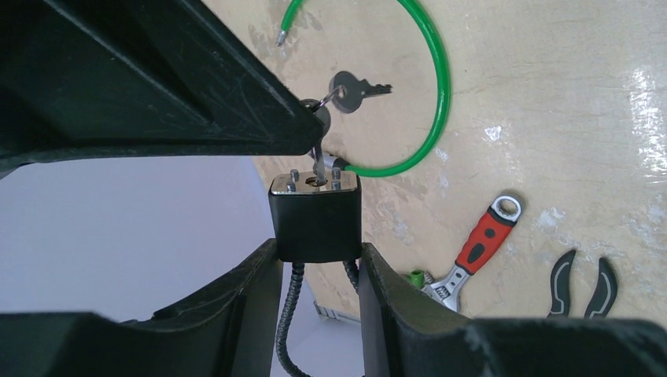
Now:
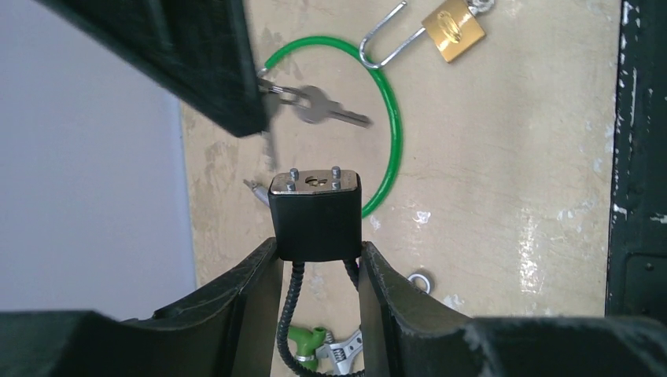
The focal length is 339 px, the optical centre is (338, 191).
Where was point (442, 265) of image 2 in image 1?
[529, 180]
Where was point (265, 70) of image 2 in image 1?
[284, 33]
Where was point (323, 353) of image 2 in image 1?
[427, 293]
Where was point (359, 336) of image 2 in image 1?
[457, 271]
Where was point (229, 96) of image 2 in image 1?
moved
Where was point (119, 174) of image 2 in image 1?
[197, 179]
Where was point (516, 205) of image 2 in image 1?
[607, 85]
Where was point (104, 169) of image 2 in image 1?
[183, 178]
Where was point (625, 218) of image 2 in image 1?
out of view
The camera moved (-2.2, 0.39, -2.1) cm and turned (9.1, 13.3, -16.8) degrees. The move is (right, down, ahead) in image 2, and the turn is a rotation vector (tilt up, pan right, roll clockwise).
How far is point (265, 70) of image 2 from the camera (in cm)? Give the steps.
Match in image 1: (284, 33)
Lens distortion: small
Corrected for the turn = (284, 33) rotated by (-9.1, -13.3, 16.8) degrees = (247, 68)
Shift in x = 247 - 265 = -18 px
Pixels from centre = 247 - 338 = -91 px
Depth = (focal length * move right - pixels from centre * move ahead) / shift = (339 * (-2.2) - (-91) * (-2.1)) / (-18) = (-745.8 - 191.1) / (-18) = -936.9 / (-18) = 52.0 cm
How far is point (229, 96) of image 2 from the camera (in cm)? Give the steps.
Match in image 1: it moved, so can't triangulate
Estimated depth: about 10.7 cm
